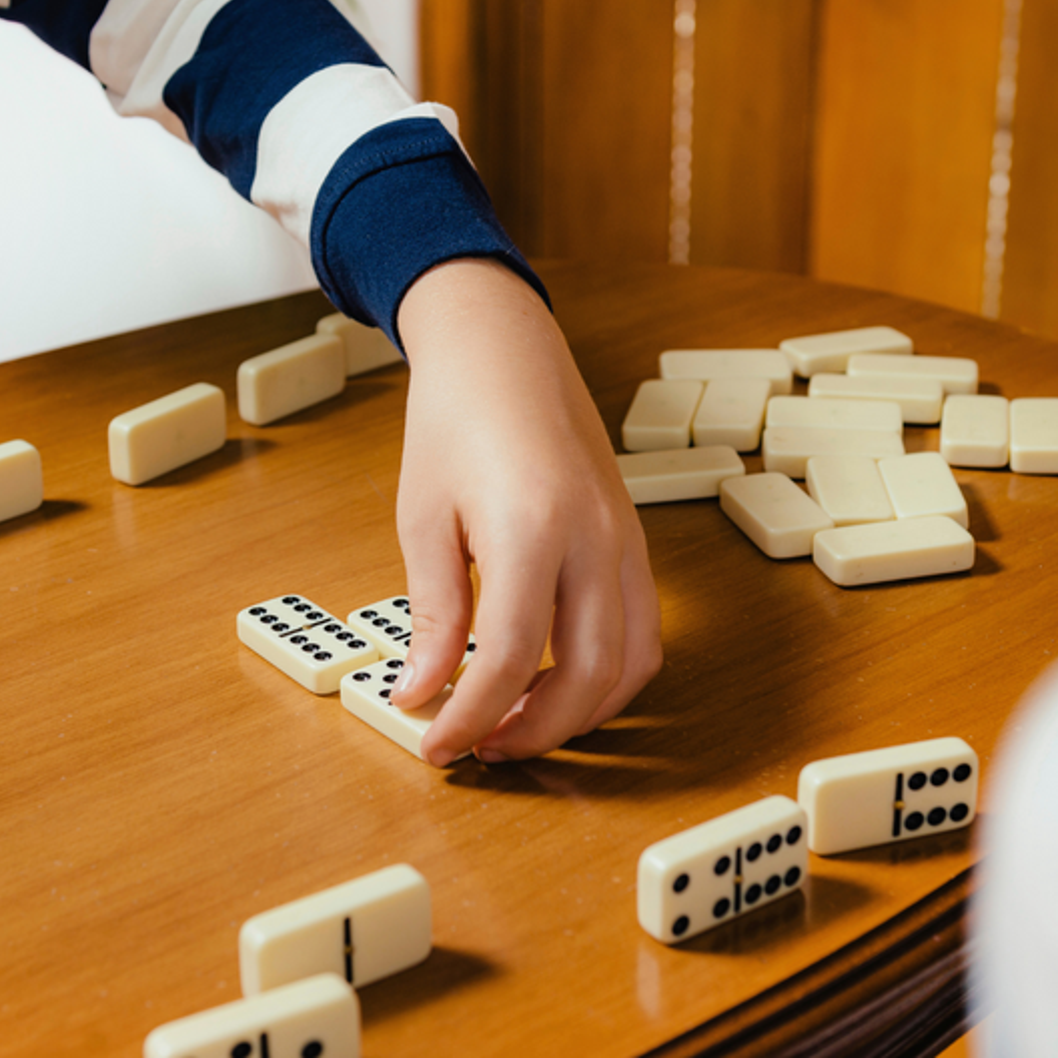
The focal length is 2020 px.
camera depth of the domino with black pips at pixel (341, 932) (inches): 17.9
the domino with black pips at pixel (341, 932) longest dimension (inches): 1.8
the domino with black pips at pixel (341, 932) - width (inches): 0.9
